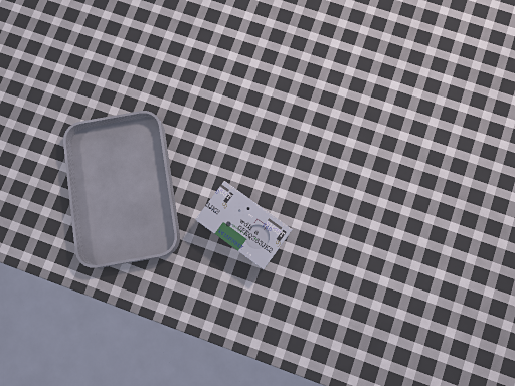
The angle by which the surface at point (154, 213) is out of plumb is 90°.
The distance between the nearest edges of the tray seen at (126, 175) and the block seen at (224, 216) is 3.5cm.
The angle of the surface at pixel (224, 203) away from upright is 90°.
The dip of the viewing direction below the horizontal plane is 81°.
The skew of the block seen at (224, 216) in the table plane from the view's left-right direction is 36°.
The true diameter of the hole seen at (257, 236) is 3.9cm.
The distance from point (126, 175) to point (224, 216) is 19.2cm.
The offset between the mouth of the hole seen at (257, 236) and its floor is 0.5cm.
